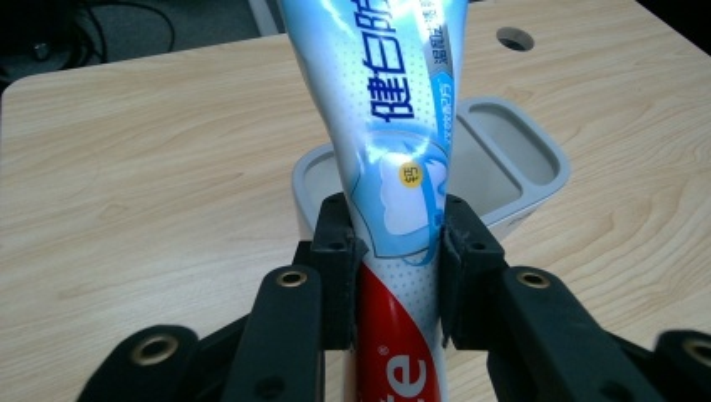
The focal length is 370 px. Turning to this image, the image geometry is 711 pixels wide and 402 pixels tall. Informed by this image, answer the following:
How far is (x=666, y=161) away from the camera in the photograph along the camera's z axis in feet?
1.24

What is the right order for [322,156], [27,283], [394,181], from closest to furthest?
[394,181] → [322,156] → [27,283]

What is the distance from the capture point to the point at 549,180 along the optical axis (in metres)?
0.21

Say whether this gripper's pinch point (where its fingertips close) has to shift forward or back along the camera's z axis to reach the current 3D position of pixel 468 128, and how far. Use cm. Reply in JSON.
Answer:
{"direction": "forward", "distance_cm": 10.4}

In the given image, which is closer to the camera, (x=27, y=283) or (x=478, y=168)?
(x=478, y=168)

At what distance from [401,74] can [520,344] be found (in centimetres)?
6.2

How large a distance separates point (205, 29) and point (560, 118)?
1.38 m

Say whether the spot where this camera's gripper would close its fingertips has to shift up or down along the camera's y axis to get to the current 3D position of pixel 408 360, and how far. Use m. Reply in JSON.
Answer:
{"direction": "down", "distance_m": 0.029}

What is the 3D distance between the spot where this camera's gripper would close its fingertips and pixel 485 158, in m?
0.12

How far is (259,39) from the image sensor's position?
0.41 metres

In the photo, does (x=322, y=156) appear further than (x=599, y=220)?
No

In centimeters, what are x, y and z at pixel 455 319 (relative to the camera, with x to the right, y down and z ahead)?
(2.2, 2.6, 7.9)

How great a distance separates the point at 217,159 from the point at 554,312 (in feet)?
1.00

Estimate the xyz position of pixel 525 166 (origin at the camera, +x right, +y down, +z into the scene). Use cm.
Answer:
(10.5, -2.2, 22.5)

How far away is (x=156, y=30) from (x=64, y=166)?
129.5 cm

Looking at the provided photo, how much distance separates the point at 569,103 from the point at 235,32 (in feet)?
4.31

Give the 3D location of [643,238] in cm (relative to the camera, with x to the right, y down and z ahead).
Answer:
(25.8, 3.4, 32.4)

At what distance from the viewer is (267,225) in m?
0.29

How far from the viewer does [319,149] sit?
0.633ft

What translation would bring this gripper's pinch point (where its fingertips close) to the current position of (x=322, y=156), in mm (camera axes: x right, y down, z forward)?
(-27, -31, 80)

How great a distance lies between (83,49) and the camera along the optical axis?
123.5 centimetres

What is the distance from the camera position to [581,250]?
0.31 meters

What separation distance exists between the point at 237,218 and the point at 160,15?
1460 millimetres

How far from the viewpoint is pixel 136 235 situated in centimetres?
27.6

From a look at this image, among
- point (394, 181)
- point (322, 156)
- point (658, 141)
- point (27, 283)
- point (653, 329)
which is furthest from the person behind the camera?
point (658, 141)

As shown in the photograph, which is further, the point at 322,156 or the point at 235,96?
the point at 235,96

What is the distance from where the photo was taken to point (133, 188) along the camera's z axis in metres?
0.30
